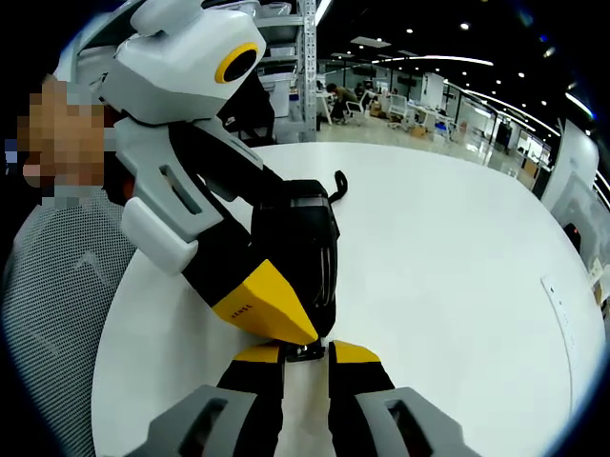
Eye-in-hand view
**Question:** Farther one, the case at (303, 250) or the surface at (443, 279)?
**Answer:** the surface at (443, 279)

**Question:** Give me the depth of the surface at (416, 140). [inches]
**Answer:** approximately 119 in

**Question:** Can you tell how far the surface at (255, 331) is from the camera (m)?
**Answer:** approximately 0.08 m

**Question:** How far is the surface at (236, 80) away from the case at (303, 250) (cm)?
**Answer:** approximately 10 cm

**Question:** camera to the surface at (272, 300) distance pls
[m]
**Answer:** approximately 0.07 m

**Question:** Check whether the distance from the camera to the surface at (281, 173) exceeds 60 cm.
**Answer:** no

